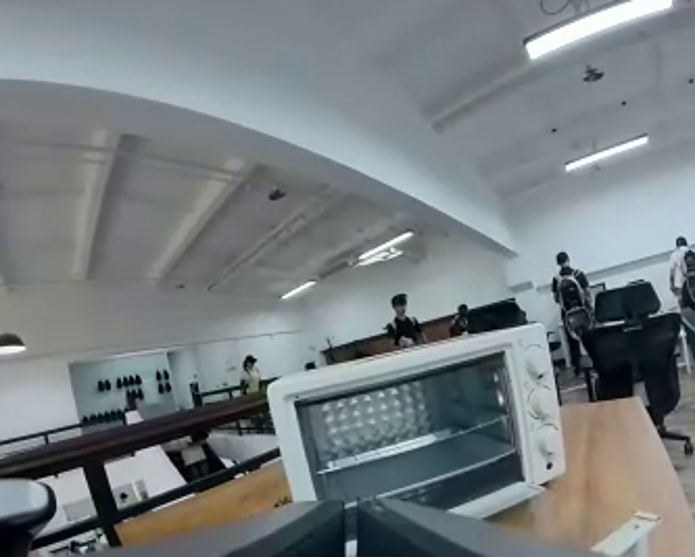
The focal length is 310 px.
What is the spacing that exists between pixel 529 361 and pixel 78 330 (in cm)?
624.2

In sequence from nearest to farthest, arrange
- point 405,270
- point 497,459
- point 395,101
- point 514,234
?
point 497,459, point 395,101, point 514,234, point 405,270

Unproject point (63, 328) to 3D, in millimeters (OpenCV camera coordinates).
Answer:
(-4728, 604, 4178)

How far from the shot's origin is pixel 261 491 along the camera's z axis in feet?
2.036

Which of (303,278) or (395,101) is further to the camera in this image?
(303,278)

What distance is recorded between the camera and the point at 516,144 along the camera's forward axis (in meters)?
4.177

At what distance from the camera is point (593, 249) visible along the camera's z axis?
4.122 metres

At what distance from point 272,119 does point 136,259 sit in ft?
15.193

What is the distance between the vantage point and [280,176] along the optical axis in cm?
398.4

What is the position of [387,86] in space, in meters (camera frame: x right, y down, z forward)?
(0.376, -1.900, 2.969)

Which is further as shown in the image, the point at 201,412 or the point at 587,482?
the point at 201,412

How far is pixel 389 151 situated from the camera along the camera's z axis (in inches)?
97.02

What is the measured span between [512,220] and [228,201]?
438.7 centimetres

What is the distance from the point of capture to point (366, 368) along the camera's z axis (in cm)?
38.0

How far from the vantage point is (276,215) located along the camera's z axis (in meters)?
4.888

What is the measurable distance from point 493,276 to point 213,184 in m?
4.524

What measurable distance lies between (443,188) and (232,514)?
3.220 metres

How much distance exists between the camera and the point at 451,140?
3.921 m

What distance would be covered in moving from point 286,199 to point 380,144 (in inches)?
94.87

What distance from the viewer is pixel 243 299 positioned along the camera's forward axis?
620.5 centimetres

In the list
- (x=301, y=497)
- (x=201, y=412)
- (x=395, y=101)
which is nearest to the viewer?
(x=301, y=497)

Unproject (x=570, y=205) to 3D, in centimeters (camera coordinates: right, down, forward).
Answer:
(341.4, -126.1, 434.8)

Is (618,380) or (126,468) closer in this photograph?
(618,380)
